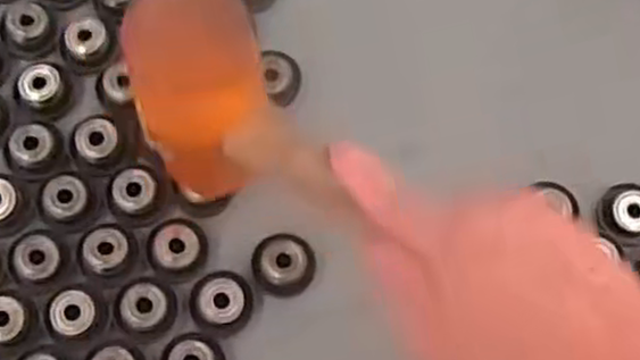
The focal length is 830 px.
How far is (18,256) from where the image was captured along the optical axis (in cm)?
40.3

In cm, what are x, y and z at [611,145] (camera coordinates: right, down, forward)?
(15.5, -1.7, 45.5)

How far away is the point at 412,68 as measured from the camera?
0.472 m

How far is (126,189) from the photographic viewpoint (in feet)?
1.364

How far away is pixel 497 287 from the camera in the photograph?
0.953ft

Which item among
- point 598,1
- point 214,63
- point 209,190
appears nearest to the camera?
point 214,63

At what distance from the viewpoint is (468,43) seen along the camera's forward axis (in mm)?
480

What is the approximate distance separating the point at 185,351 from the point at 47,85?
0.163m

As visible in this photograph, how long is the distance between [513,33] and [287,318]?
8.24 inches

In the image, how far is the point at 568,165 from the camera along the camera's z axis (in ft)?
1.468

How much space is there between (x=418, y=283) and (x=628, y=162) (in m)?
0.194

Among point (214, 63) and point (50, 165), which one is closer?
point (214, 63)

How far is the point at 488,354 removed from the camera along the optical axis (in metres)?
0.286

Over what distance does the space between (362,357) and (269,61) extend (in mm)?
164

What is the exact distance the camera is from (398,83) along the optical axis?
467 millimetres

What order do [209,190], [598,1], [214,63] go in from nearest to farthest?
[214,63] → [209,190] → [598,1]

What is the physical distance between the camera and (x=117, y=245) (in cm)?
40.8

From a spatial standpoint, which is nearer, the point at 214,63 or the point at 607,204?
the point at 214,63

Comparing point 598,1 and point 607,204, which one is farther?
point 598,1

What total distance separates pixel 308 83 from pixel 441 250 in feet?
0.591

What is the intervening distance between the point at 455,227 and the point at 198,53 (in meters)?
0.129

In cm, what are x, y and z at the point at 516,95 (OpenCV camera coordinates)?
(10.7, -4.5, 46.7)

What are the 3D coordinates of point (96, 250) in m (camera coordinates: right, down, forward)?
(-0.112, 0.035, 0.407)
